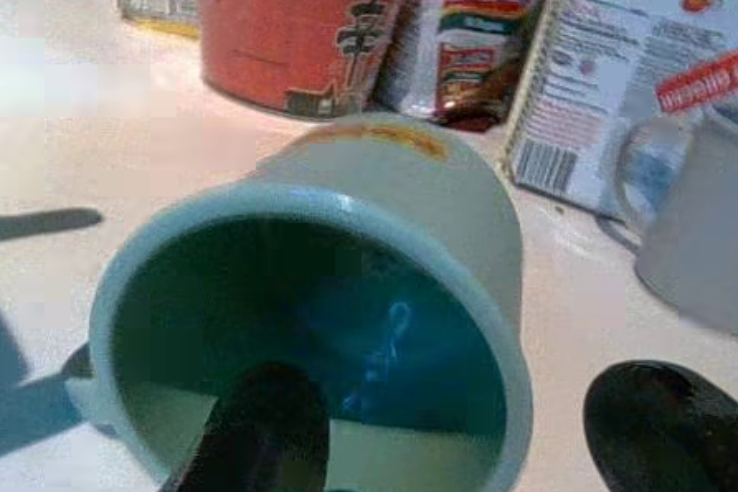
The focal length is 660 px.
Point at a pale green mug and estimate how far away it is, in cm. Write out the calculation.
Position in the image: (345, 223)
Edges: (133, 237), (530, 397)
Size in the image = √((530 − 133)² + (397 − 237)²) = 428 px
Actual size ≈ 6.9 cm
Depth = focal length × actual size ÷ size in the image = 660 × 6.9 ÷ 428 = 10.6 cm
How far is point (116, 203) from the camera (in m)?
0.252
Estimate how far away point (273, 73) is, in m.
0.368
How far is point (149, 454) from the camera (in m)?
0.137
